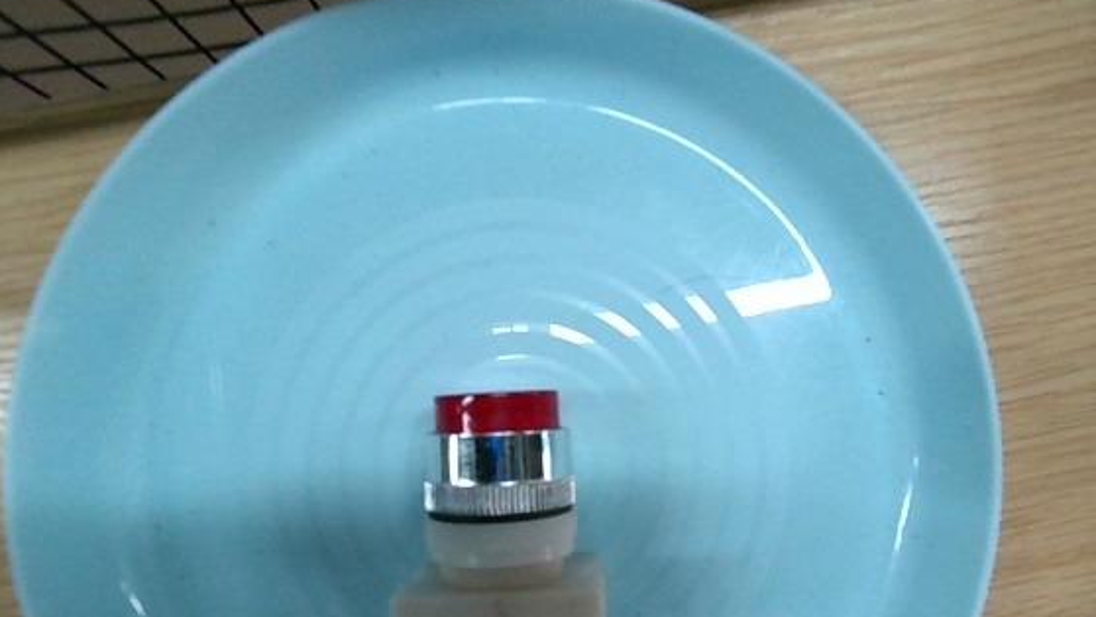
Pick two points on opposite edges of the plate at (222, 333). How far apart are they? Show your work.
Real span ~ 19.4 cm
Opposite edges: (8, 431), (998, 431)
Span in the image = 998 - 8 = 990 px
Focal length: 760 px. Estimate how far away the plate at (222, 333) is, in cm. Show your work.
Depth = focal length * real span / span in the image = 760 * 19.4 / 990 = 14.9 cm
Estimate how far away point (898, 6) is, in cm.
17.5
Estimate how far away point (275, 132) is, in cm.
15.0
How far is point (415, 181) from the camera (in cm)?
16.0
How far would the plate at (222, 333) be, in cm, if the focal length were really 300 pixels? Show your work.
Depth = focal length * real span / span in the image = 300 * 19.4 / 990 = 5.9 cm
